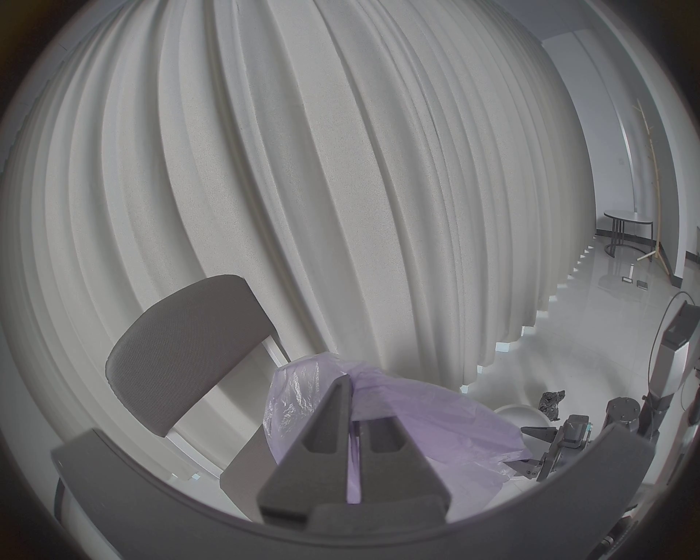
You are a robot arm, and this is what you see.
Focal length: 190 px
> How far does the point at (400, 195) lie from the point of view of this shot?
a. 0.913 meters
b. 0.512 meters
b.
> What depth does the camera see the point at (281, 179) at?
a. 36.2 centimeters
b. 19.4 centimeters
a.
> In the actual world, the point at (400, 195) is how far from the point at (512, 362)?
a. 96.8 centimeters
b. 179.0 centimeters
a.
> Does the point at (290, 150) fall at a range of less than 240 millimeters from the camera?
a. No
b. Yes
a.
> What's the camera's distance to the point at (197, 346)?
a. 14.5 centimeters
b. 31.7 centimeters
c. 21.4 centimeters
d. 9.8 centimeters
b.
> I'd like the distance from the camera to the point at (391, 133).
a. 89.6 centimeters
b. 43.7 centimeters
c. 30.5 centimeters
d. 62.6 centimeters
b.
